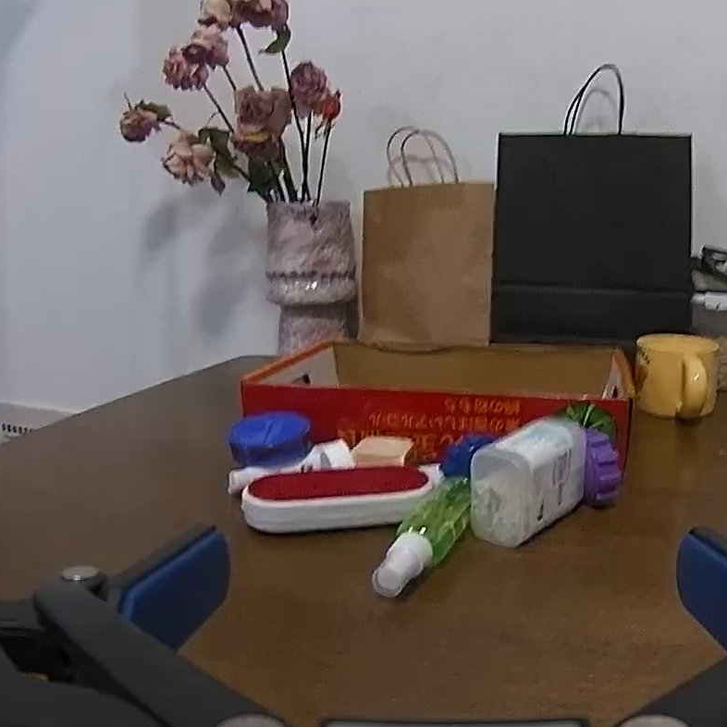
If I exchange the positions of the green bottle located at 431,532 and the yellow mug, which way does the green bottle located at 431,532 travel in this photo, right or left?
right
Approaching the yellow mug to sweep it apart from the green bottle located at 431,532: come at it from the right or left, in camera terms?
left
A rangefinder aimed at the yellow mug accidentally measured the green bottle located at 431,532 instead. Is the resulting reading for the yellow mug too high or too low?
too low
